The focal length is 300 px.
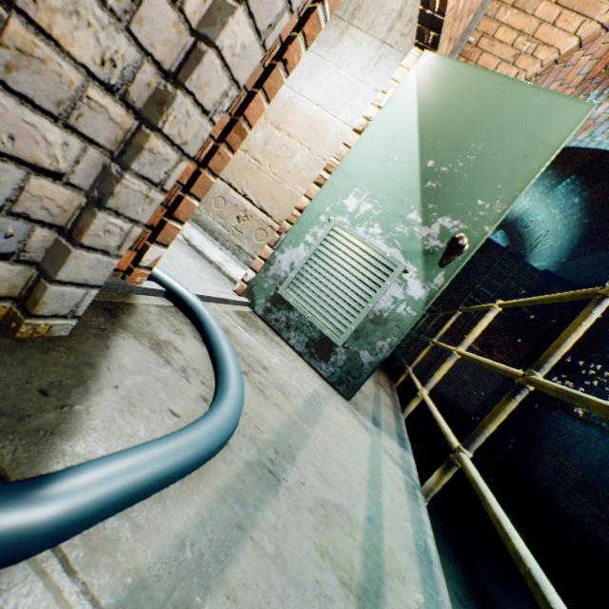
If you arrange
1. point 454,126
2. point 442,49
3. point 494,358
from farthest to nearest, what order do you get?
1. point 494,358
2. point 442,49
3. point 454,126

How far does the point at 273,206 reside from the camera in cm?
261

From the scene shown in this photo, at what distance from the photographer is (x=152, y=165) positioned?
642mm

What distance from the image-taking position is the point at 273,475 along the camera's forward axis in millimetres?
837

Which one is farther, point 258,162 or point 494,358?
point 494,358

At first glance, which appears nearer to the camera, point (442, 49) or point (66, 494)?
point (66, 494)

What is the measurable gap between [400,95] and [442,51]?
1.67 feet

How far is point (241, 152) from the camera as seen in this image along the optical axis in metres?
2.71

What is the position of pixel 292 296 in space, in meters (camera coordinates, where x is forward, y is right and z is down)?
(2.08, -0.08, -0.06)

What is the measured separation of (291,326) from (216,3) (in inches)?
65.3

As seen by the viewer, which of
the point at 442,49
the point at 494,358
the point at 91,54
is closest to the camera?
the point at 91,54

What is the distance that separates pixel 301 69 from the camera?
2.61 m

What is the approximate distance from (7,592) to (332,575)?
0.59 m

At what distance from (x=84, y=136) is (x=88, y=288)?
33cm

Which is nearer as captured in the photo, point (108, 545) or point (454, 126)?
point (108, 545)

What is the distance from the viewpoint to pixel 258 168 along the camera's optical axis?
266 cm

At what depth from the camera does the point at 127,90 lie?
57 cm

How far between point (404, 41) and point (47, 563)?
3308 millimetres

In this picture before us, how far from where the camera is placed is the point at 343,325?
1.93 meters

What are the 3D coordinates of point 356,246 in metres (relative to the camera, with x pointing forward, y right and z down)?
(1.98, 0.34, -0.37)

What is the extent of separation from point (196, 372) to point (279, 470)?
409 mm

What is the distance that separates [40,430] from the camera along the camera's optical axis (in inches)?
20.8

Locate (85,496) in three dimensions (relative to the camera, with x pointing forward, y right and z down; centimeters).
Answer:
(42, -30, 27)
